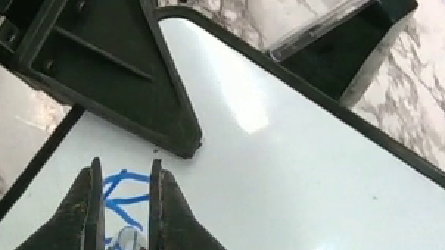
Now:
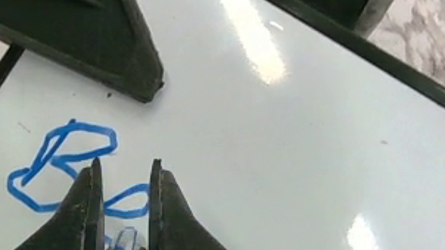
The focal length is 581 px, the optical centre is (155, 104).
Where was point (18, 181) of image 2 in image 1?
hidden
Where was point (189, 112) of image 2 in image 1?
[217, 164]
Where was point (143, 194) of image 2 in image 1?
moved
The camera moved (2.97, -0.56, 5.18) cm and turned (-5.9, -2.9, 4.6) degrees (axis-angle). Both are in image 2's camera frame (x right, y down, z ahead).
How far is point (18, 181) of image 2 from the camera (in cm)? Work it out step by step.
Same point in image 1: hidden, so can't triangulate
Estimated depth ≈ 20.8 cm
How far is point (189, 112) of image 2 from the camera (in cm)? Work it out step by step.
Same point in image 1: (217, 164)
Lens distortion: small
Without the rotation = (217, 164) rotated by (5.9, 2.9, -4.6) degrees = (249, 98)
Parallax in x = 249 - 189 = 60 px
Pixels from centre = 249 - 155 = 94 px
Depth = (focal length × move right - pixels from centre × move ahead) / parallax = (581 × 2.97 - 94 × 5.18) / 60 = (1725.57 - 486.92) / 60 = 1238.65 / 60 = 20.6 cm
